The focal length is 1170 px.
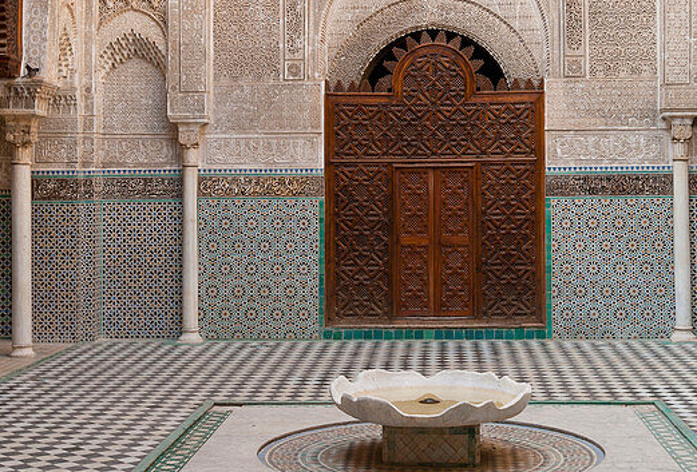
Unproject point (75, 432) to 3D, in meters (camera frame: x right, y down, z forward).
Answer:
(-1.25, 0.90, 5.57)

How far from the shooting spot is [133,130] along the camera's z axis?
8734 millimetres

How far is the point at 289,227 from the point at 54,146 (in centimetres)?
179

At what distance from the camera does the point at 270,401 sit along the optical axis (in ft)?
20.6

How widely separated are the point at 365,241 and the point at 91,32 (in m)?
2.54

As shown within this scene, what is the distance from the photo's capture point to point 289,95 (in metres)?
8.66

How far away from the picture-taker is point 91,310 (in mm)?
8700

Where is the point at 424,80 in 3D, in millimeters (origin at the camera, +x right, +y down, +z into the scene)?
(568, -1155, 8667)

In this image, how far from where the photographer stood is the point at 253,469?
15.7 ft

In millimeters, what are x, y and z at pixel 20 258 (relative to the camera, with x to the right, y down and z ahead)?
(-2221, 146, 8133)

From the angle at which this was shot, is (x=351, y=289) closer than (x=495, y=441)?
No

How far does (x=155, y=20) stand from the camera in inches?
338

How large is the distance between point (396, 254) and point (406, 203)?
384 mm

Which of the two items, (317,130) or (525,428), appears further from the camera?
(317,130)

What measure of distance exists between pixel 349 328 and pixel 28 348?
88.4 inches

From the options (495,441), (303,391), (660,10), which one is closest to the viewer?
(495,441)

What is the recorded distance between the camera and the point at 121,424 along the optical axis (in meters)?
5.72

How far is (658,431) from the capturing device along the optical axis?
17.8ft

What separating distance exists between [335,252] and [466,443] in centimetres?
411

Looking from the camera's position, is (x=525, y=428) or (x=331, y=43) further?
(x=331, y=43)

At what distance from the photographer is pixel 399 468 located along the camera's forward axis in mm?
4824

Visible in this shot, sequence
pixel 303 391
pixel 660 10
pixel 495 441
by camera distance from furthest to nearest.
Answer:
pixel 660 10
pixel 303 391
pixel 495 441

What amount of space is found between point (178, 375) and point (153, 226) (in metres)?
1.83
